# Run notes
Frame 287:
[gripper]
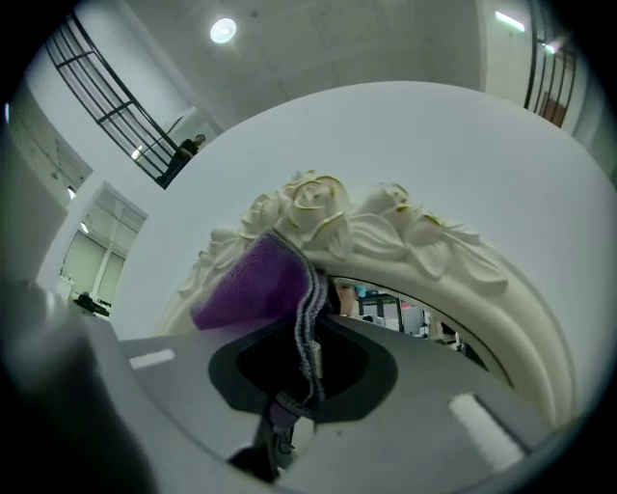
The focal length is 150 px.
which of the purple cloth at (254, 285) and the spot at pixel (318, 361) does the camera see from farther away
purple cloth at (254, 285)
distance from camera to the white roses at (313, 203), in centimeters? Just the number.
10
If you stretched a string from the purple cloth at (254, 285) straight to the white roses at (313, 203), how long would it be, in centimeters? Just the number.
8
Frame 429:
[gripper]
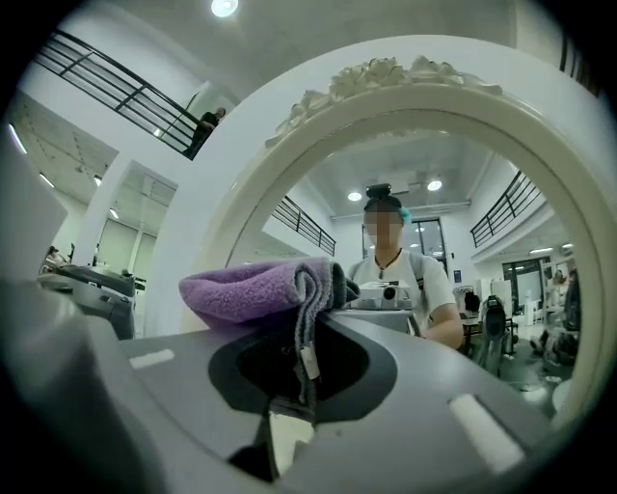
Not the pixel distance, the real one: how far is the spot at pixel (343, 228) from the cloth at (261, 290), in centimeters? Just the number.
658
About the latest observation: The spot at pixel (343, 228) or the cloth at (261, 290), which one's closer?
cloth at (261, 290)
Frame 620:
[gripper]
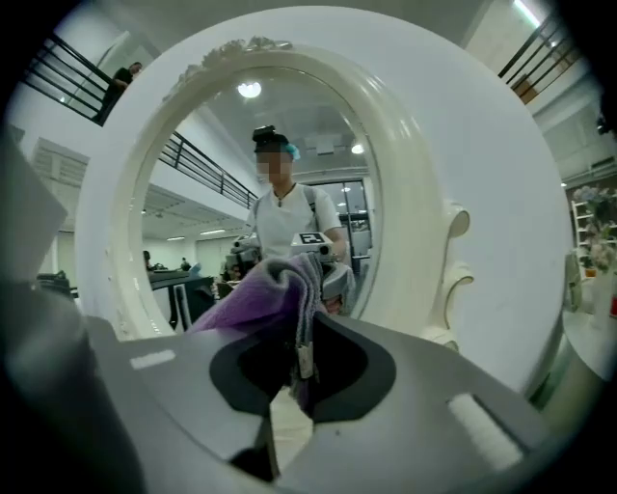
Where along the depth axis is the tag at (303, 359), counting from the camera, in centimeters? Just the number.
8
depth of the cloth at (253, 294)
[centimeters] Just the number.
8
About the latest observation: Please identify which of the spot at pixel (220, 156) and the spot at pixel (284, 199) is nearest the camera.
spot at pixel (284, 199)
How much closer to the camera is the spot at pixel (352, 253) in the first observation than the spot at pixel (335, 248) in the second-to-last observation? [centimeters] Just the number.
627
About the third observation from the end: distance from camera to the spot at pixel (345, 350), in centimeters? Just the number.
7
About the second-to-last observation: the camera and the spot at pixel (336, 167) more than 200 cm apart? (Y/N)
Y.
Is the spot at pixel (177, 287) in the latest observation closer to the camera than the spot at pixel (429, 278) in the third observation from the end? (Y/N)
N.
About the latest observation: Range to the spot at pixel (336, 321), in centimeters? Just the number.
8
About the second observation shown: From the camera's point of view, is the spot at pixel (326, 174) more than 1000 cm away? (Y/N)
N.
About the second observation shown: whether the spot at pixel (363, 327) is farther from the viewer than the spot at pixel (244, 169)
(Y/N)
N.
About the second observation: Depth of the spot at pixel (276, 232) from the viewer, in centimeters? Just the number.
355
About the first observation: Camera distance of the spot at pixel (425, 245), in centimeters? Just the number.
7
